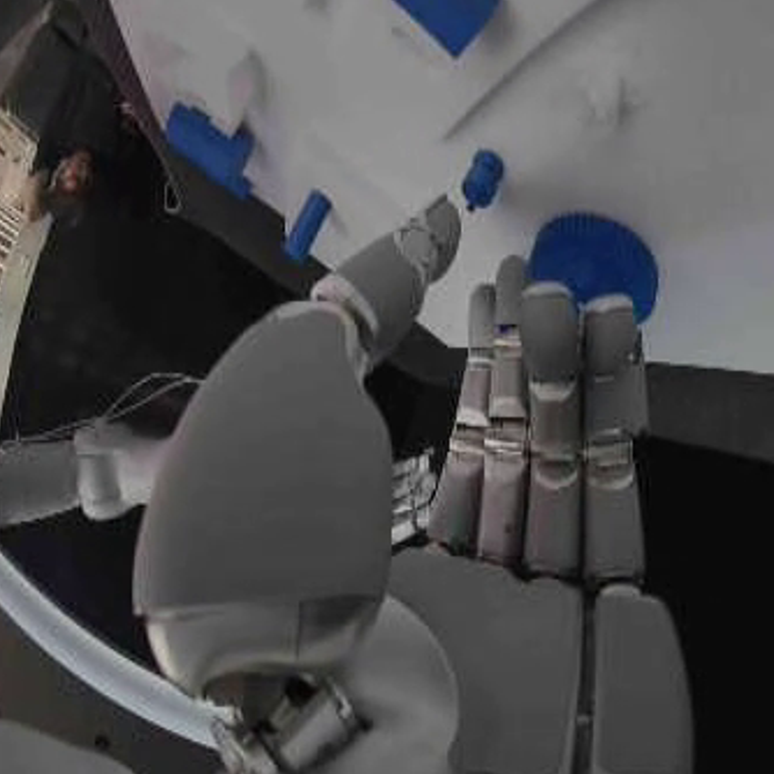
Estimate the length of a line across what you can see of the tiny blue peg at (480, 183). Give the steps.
Real size ≈ 2.2 cm
Edge pixels: (467, 210), (495, 154)
Size in the image = √((495 - 467)² + (210 - 154)²) = 63 px
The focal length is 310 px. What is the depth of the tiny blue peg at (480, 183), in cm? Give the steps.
Distance = focal length · real size / size in the image = 310 · 2.2 / 63 = 10.8 cm
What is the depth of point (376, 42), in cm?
8.6
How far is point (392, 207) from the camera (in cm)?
17.3
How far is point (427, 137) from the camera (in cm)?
11.4
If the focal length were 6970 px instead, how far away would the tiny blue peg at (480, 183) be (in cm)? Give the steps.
Distance = focal length · real size / size in the image = 6970 · 2.2 / 63 = 243.4 cm
